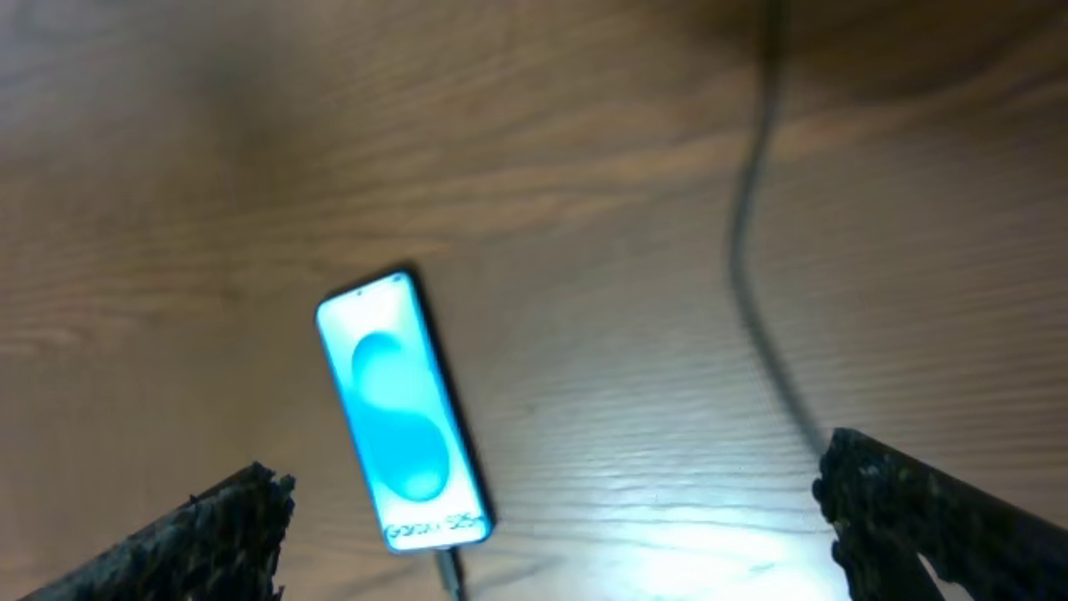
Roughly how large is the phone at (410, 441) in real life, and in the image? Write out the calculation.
True span ≈ 15.8 cm
Edges: (361, 285), (443, 546)
Span in the image = √((443 - 361)² + (546 - 285)²) = 274 px
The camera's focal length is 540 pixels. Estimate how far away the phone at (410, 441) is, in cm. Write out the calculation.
Distance from the camera = focal length · true span / span in the image = 540 · 15.8 / 274 = 31.1 cm
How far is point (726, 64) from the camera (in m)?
0.242
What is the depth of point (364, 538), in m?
0.338
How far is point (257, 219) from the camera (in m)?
0.348
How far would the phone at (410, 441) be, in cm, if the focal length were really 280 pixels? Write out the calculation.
Distance from the camera = focal length · true span / span in the image = 280 · 15.8 / 274 = 16.1 cm
